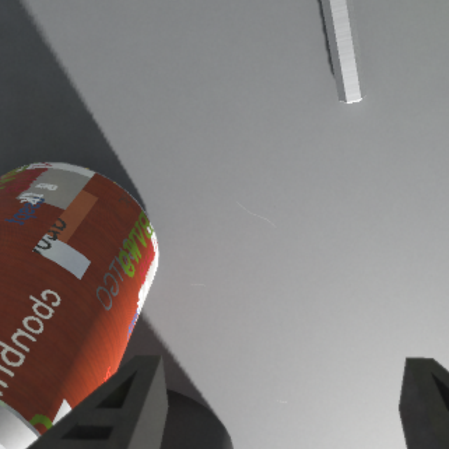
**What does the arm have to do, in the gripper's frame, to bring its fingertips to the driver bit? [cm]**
right: 1.8; up: 5.1; forward: 10.5

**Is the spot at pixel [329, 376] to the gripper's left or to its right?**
right

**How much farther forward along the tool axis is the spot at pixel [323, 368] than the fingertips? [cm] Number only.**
11.7

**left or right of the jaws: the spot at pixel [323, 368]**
right

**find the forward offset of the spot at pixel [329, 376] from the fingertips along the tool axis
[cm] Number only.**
11.7

